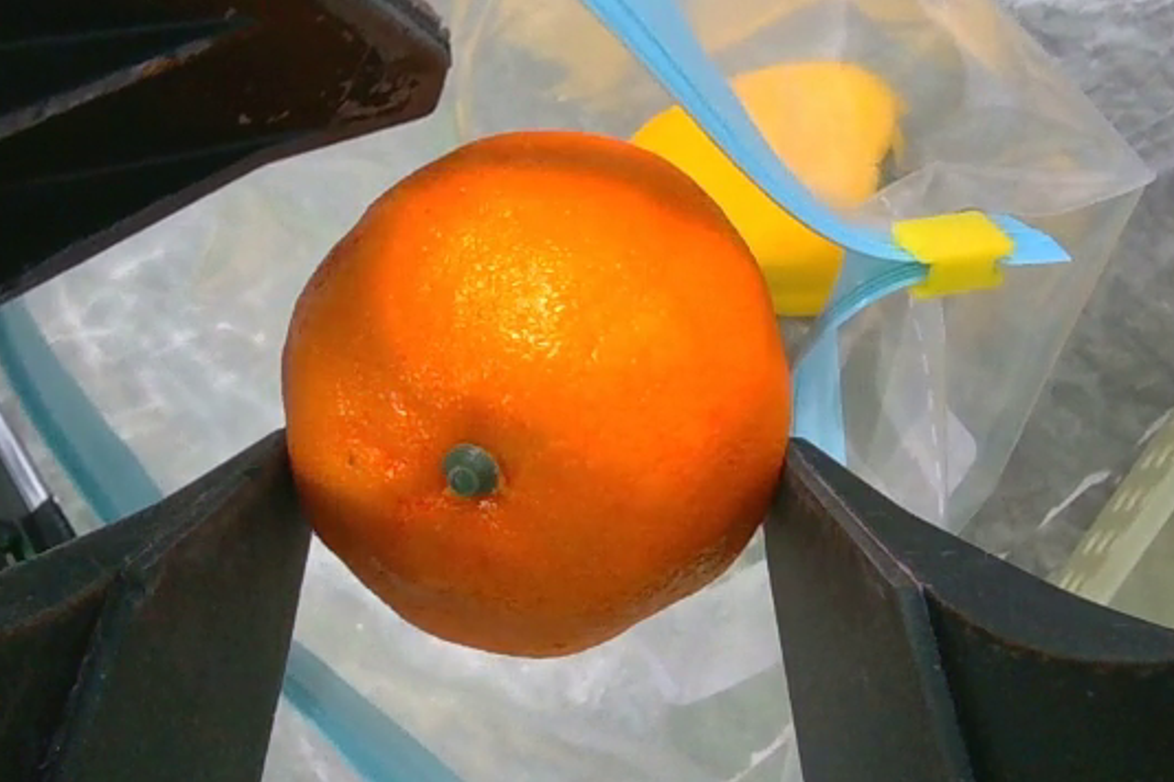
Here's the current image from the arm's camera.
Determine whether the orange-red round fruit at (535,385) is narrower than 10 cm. Yep.
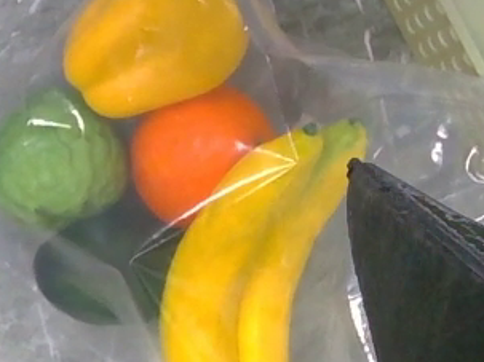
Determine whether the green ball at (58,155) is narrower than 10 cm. Yep.
